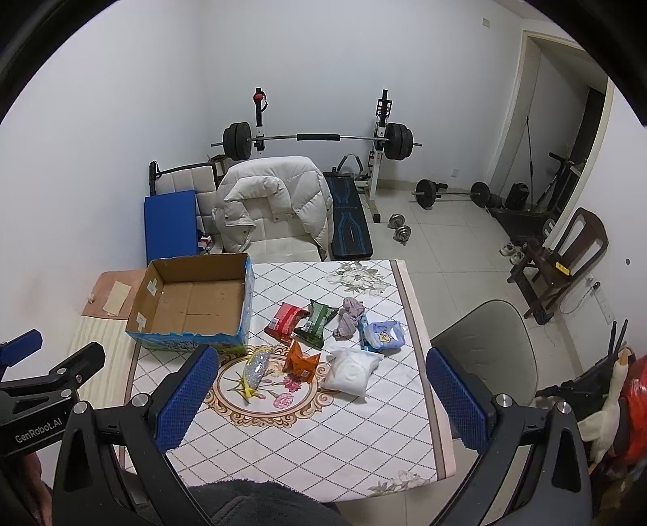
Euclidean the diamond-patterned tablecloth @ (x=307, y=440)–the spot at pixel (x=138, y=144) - 1398 millimetres.
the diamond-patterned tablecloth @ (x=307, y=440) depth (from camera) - 446 millimetres.
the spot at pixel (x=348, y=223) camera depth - 1797 millimetres.
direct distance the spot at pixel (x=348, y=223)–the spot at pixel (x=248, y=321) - 1343 millimetres.
